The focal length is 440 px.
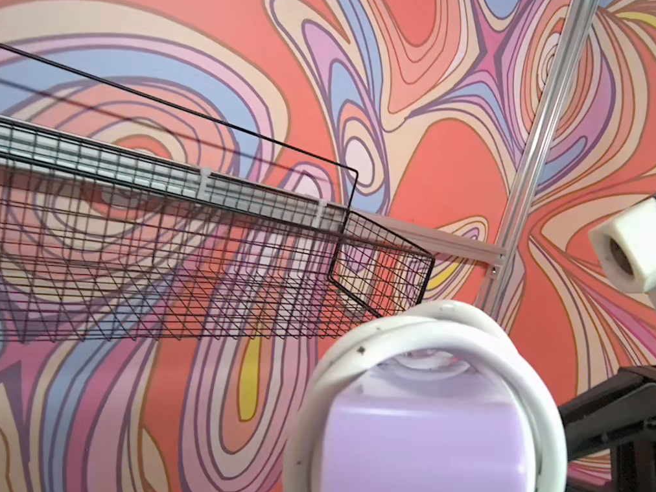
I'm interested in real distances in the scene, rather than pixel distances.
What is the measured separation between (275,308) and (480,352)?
499 mm

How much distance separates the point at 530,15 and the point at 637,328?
51.5 cm

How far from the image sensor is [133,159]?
40.0 centimetres

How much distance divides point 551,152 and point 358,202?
42.2 centimetres

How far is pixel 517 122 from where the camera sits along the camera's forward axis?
2.479 ft

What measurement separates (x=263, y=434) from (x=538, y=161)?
2.116 feet

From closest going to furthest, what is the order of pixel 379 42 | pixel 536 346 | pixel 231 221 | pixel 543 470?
pixel 543 470 < pixel 231 221 < pixel 379 42 < pixel 536 346

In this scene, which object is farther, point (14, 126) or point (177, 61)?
point (177, 61)

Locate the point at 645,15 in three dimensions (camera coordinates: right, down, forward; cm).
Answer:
(52.6, -36.0, 66.3)

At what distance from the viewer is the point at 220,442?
1.880ft

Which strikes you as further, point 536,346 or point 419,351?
point 536,346

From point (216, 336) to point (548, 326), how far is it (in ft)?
1.844

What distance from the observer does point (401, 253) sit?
26.34 inches

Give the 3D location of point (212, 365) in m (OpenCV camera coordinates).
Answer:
(-0.131, 0.136, 0.545)

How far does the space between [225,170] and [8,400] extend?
0.899 ft

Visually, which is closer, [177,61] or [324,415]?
[324,415]

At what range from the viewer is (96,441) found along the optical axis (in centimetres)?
48.8

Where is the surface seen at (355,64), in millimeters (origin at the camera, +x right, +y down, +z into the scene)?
(39, -206, 556)

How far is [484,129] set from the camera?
0.712 m

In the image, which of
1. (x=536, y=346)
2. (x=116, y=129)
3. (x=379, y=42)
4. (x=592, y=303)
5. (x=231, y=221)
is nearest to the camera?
(x=116, y=129)

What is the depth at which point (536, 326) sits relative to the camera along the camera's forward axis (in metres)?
0.743

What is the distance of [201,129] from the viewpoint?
0.477m

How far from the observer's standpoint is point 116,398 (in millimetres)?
490
